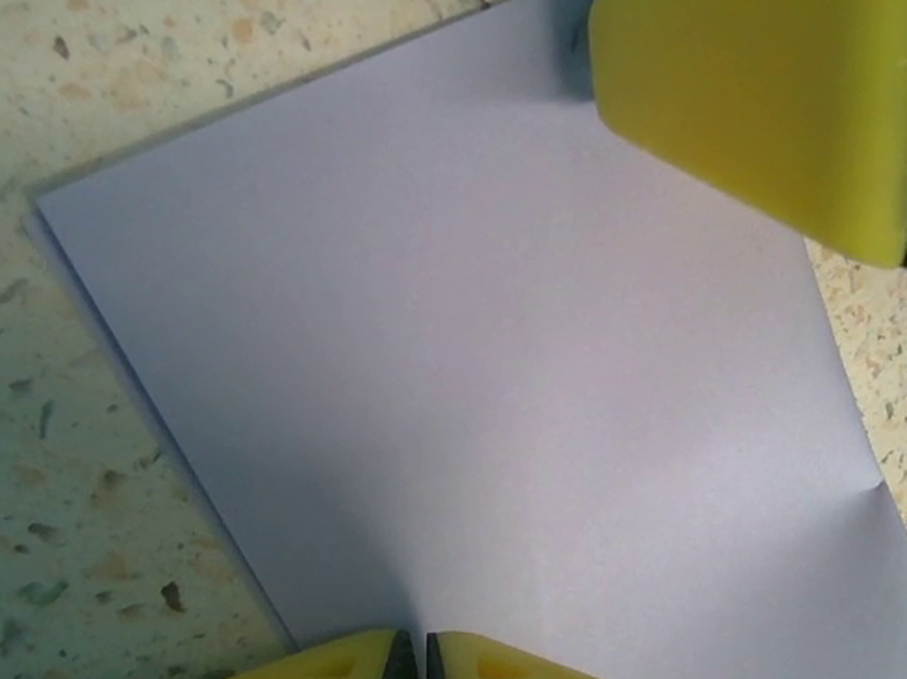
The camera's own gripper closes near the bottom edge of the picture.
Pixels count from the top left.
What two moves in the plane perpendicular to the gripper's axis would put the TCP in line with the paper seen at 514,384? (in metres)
0.013 metres right / 0.032 metres up
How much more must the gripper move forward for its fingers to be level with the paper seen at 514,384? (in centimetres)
1.8 centimetres
